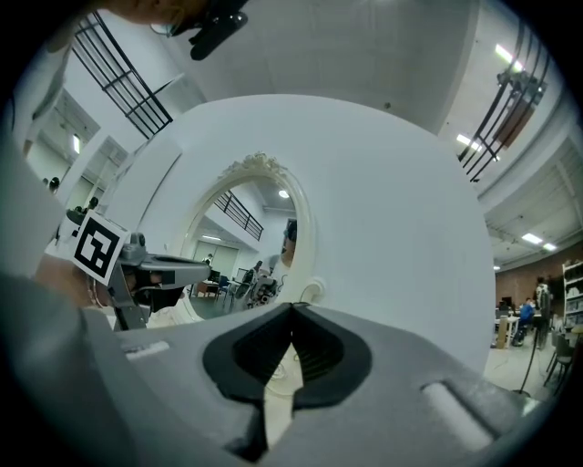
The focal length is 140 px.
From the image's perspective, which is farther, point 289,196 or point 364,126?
point 364,126

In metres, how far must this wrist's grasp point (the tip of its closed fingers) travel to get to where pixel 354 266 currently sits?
0.28

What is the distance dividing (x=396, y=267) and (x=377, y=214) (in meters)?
0.16

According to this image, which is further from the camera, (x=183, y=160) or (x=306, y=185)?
(x=183, y=160)

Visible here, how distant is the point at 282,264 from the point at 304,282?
0.10m

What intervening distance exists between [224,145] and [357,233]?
2.691ft

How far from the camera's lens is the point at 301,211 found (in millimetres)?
394

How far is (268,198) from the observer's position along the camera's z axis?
491 millimetres

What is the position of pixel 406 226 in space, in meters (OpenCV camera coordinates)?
(0.342, -0.020, 0.345)

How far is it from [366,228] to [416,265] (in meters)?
0.18

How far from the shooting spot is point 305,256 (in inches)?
13.61

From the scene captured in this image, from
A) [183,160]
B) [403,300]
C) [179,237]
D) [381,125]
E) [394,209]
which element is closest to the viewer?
[403,300]

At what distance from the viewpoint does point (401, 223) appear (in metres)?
0.35

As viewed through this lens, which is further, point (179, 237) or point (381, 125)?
point (381, 125)

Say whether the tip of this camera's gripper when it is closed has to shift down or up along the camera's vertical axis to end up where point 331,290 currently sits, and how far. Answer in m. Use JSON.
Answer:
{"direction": "down", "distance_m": 0.087}

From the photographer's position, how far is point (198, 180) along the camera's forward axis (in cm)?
58.0

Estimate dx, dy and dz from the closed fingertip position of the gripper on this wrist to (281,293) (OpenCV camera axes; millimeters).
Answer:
(-23, 97, 220)

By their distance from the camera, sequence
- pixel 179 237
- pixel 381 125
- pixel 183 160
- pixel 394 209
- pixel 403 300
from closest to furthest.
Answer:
pixel 403 300 < pixel 394 209 < pixel 179 237 < pixel 381 125 < pixel 183 160

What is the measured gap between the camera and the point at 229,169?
0.52 metres

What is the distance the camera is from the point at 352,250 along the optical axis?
1.130 ft

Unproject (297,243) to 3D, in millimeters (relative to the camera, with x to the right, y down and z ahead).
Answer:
(12, 27, 370)

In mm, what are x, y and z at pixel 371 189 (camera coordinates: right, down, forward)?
(257, -145, 406)

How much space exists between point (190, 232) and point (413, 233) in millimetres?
795

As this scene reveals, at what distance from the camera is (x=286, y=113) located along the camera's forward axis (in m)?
0.70

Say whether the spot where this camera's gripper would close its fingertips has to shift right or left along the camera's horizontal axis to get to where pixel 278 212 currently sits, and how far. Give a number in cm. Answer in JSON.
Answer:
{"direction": "left", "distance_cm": 4.3}

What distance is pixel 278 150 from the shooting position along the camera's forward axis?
21.14 inches

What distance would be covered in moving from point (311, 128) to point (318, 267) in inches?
25.87
